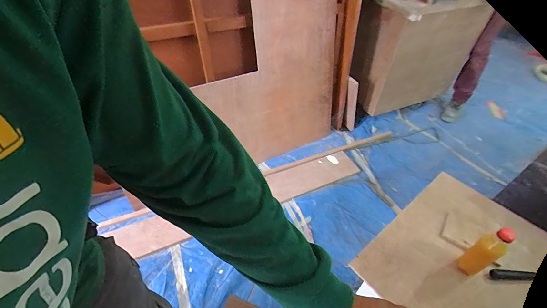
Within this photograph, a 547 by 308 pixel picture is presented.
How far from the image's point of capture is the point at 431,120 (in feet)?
6.21

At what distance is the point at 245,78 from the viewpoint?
4.358 feet

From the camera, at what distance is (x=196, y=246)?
1.22m

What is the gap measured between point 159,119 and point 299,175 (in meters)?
1.29

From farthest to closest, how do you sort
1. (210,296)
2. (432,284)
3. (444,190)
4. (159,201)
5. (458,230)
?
(210,296) → (444,190) → (458,230) → (432,284) → (159,201)

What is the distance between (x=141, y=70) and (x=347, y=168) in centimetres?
142.1

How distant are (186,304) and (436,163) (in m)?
1.50

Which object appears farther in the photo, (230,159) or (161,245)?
(161,245)

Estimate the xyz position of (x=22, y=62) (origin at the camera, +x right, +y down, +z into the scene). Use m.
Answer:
(-0.137, -0.050, 0.146)

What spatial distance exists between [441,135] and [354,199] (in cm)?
84.2

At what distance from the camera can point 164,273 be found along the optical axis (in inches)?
44.04

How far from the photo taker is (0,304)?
18.1cm

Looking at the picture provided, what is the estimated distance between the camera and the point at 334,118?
1748 mm

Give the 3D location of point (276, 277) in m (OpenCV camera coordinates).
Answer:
(0.004, 0.143, 0.311)

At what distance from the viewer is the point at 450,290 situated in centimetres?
68.1

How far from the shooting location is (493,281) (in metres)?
0.68

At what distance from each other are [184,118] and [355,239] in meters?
1.20

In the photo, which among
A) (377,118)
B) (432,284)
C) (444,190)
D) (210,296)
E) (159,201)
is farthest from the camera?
(377,118)

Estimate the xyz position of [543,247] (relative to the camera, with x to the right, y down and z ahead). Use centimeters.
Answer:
(75.7, 26.1, 75.1)

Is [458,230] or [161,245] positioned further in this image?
[161,245]

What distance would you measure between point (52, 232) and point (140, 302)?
15.33 inches

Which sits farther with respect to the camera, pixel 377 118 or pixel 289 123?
pixel 377 118

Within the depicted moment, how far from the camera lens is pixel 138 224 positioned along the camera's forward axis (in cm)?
127.0
